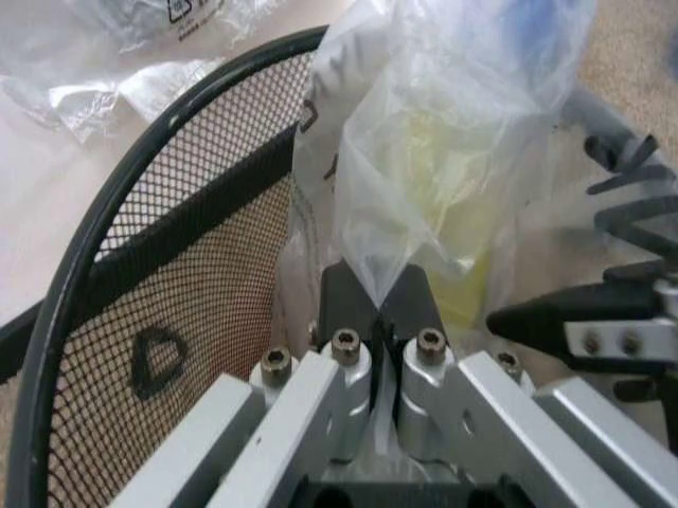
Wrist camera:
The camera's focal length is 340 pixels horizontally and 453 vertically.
dist the surface at (157, 228) to the surface at (156, 405):
14.6 centimeters
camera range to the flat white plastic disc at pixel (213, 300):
Not in view
point-to-point distance the surface at (54, 326)–the surface at (179, 179):
28.7 centimeters
the trash bin at pixel (159, 266) camera distance:
41.6 centimeters
